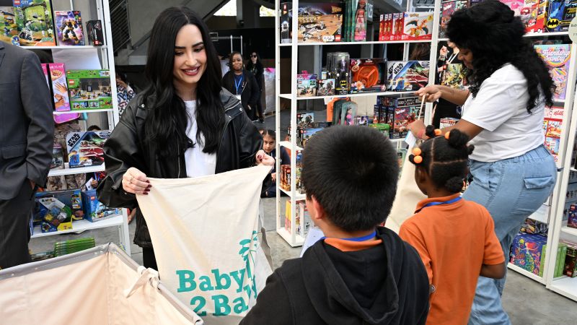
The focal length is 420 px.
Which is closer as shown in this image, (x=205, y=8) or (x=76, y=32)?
(x=76, y=32)

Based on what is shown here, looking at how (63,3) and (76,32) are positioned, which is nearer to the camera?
(76,32)

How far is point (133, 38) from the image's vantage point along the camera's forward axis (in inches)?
372

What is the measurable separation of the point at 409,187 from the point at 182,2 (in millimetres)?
9257

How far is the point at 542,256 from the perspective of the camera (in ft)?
10.5

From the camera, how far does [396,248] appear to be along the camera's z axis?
97 cm

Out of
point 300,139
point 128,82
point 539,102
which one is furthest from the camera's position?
point 128,82

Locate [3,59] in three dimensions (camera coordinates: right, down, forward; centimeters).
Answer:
(-147, -53, 214)

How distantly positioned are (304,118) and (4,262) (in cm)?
240

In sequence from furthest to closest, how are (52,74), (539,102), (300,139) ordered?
(300,139) > (52,74) > (539,102)

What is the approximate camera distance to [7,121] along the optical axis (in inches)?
85.4

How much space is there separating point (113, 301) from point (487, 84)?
6.11 ft

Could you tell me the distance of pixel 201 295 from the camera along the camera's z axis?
5.10 ft

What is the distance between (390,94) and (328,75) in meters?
0.74

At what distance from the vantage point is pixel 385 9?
920 centimetres

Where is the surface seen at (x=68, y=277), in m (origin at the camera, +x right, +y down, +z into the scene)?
(-0.88, 0.46, 1.67)

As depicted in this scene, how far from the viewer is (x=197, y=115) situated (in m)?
1.73

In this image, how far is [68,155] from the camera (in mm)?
3051

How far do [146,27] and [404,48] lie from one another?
714 centimetres

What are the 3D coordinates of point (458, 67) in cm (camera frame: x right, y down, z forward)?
(144, -80, 354)

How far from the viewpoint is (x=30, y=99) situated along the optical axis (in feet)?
7.11

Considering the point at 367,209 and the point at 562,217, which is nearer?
the point at 367,209

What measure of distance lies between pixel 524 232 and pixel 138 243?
3113mm
